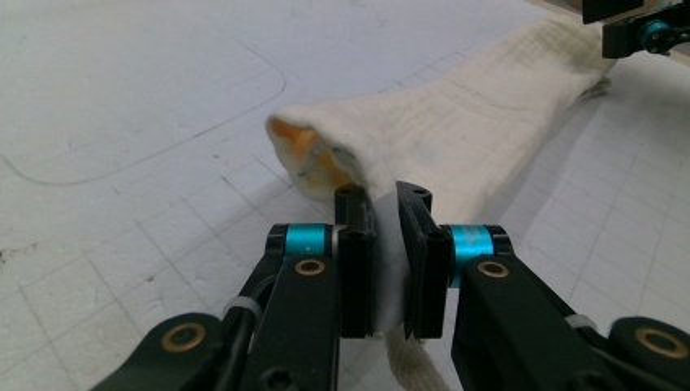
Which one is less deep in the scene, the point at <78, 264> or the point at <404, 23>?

That would be the point at <78, 264>.

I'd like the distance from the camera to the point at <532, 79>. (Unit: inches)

9.4 inches, roughly.

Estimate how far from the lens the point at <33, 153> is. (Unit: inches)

Estimated at 6.2 inches.

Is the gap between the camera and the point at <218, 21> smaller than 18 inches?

Yes

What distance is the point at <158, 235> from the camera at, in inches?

Around 5.5 inches.

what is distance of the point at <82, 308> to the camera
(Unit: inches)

I'd estimate 4.6 inches.

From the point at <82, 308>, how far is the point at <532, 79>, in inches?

Somewhere around 10.7 inches.

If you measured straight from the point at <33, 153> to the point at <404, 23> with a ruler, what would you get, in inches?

Roughly 10.9 inches in a straight line.

